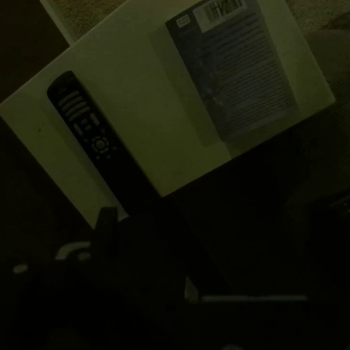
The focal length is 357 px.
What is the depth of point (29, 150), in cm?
56.0
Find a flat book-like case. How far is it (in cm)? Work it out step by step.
Position in the image: (234, 73)
Edges: (193, 80), (273, 45)
Size in pixels = √((273 - 193)² + (80 - 45)²) = 87 px
Physical size ≈ 10.2 cm
Depth = focal length · physical size / size in pixels = 357 · 10.2 / 87 = 41.9 cm
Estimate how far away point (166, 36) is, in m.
0.459
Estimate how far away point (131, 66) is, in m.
0.482
